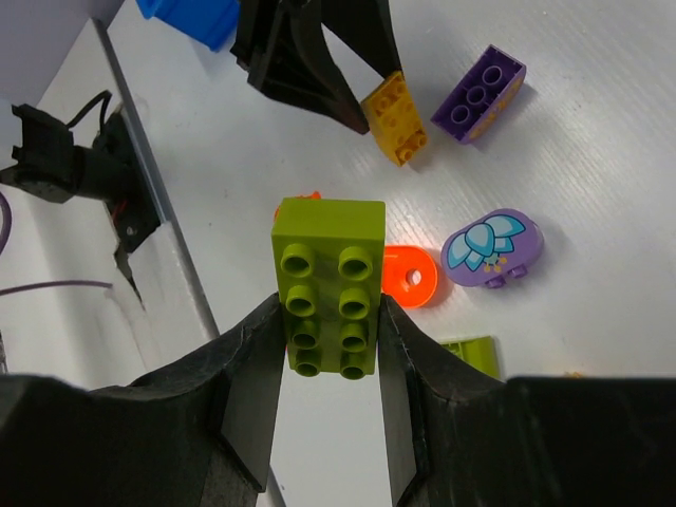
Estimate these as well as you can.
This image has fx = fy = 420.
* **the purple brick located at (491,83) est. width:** 0.04 m
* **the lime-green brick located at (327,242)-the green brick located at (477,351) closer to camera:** The lime-green brick
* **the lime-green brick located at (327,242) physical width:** 0.03 m
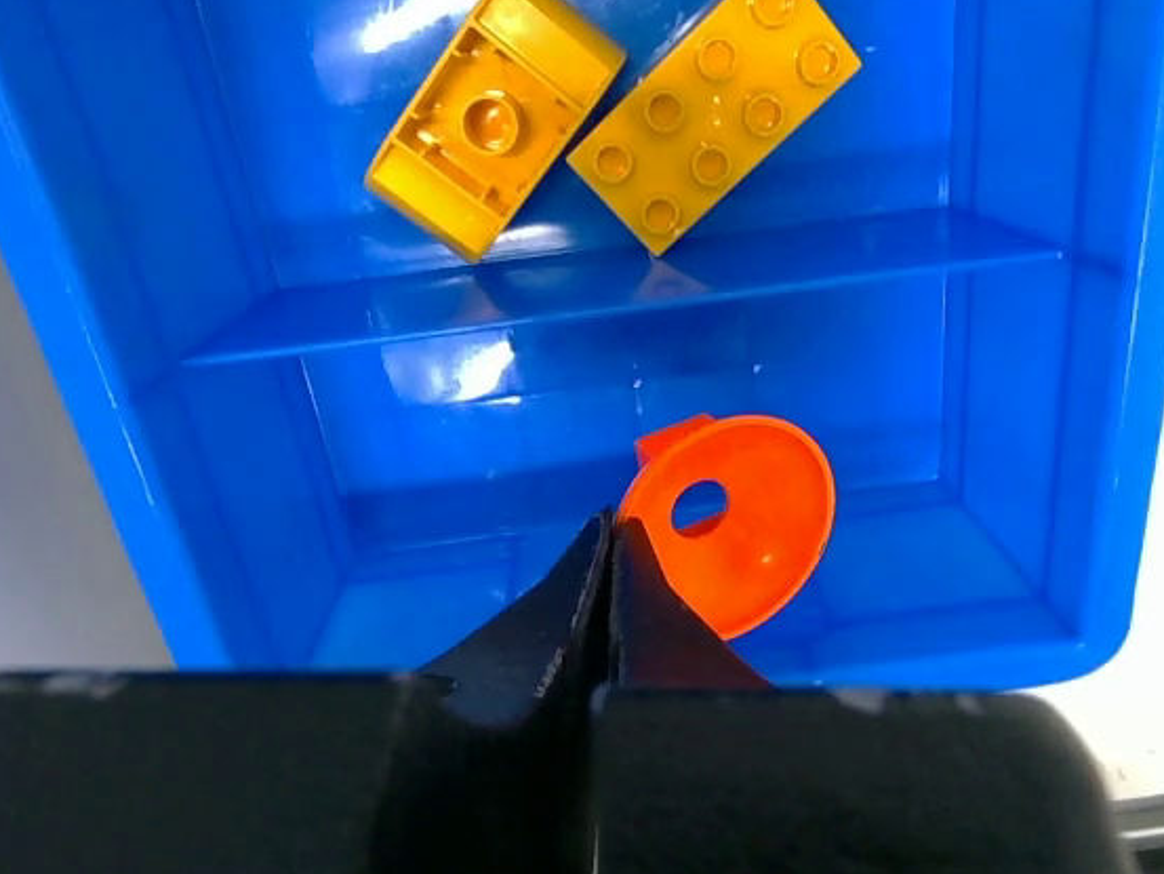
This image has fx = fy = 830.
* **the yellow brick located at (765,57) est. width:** 0.03 m
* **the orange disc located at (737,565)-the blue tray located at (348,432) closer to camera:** The orange disc
